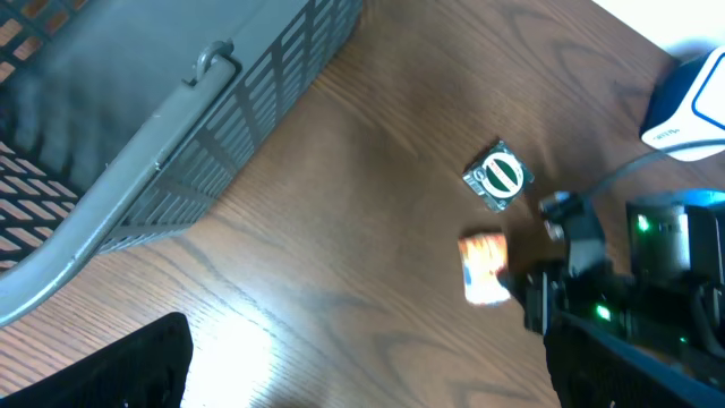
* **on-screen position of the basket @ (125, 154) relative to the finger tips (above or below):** Above
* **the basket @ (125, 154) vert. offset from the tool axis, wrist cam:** 2.0 cm up
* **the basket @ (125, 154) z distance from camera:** 16.3 cm
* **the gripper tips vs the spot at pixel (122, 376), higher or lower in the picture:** Higher
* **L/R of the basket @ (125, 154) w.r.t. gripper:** Left
